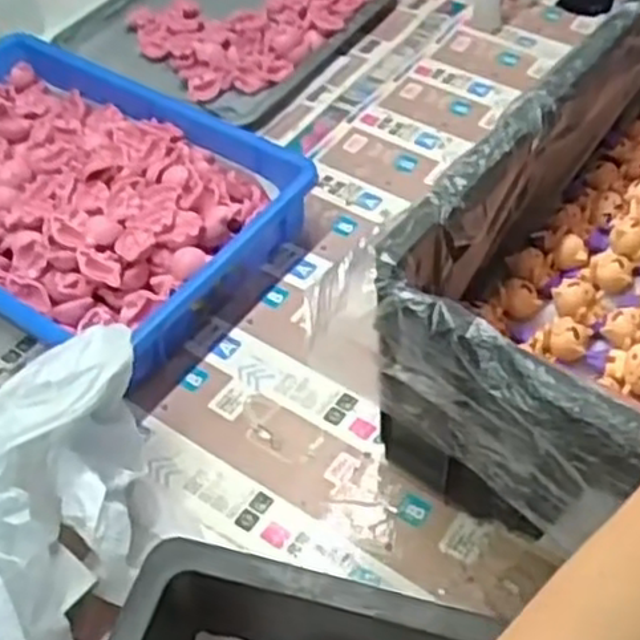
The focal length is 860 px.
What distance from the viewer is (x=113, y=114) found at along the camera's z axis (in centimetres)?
80.6

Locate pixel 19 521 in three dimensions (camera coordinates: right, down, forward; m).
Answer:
(-0.159, 0.106, 0.462)

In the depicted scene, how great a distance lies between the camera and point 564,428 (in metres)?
0.39

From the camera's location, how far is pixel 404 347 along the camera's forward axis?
0.46 m

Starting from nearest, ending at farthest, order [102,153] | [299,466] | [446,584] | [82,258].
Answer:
[446,584] → [299,466] → [82,258] → [102,153]

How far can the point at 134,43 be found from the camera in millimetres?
941

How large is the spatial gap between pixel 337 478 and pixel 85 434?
16.5 cm

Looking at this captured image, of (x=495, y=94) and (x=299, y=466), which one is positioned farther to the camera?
(x=495, y=94)

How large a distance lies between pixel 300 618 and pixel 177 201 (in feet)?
1.20

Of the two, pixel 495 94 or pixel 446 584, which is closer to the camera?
pixel 446 584

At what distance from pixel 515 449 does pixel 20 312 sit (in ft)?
1.22

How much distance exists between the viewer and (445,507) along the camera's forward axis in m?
0.55

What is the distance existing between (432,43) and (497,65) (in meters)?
0.07

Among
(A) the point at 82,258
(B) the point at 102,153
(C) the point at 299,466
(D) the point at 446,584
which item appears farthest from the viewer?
(B) the point at 102,153

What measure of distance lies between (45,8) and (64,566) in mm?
734

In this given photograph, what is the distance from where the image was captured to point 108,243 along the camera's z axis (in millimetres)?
652

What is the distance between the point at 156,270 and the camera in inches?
25.81

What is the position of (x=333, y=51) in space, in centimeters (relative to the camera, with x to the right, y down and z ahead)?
(1.4, -27.6, 88.0)

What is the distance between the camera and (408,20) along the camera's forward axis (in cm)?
92.1

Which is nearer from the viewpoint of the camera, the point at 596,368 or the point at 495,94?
the point at 596,368

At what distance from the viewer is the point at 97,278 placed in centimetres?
63.9

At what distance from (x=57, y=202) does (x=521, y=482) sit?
439 millimetres

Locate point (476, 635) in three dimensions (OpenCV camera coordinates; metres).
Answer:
(0.075, 0.151, 0.412)
